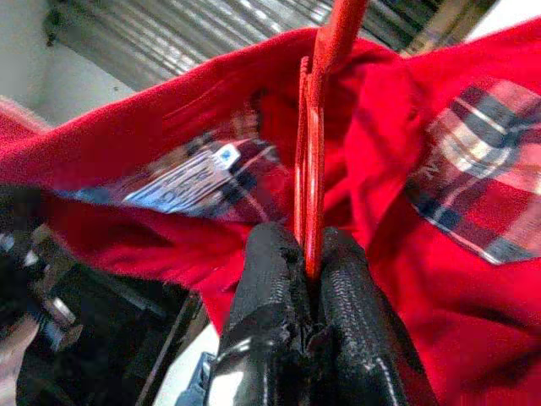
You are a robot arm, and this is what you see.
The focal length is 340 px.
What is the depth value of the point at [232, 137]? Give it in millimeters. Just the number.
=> 192
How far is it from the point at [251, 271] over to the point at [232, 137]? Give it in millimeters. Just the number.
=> 133
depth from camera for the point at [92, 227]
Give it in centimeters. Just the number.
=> 18
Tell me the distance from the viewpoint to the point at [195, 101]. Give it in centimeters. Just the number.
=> 18
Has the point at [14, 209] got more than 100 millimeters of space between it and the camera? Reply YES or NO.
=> YES
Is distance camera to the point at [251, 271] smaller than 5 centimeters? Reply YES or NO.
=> NO
